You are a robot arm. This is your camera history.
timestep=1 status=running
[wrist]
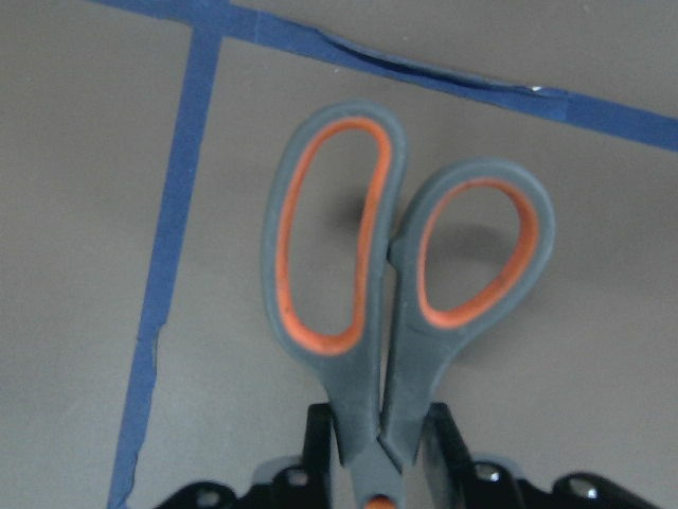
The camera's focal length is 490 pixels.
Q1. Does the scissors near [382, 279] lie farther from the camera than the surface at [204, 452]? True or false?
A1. false

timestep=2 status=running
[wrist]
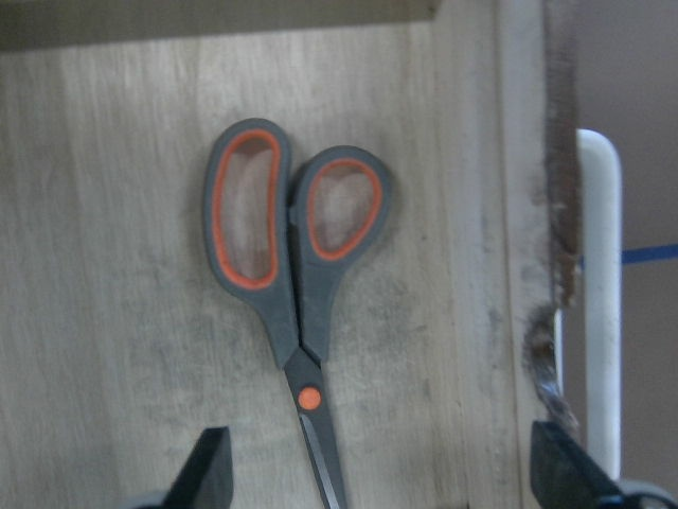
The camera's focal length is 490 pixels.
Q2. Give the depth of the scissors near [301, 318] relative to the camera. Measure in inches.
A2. 8.6

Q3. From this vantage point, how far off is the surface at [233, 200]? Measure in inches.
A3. 8.2

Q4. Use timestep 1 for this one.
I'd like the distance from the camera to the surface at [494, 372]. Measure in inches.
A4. 7.0

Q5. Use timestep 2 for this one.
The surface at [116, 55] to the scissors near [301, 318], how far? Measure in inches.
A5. 5.2

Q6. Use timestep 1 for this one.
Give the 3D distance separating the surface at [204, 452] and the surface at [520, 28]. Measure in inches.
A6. 7.3

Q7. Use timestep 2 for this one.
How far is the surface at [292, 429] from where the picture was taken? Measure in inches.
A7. 8.9

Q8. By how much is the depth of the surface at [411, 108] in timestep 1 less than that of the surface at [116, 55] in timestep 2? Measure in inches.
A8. 1.3

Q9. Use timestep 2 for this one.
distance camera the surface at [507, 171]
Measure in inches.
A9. 7.4

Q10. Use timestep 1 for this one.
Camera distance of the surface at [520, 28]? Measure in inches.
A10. 6.1

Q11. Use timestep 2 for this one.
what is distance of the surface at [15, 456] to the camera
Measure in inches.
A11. 8.3

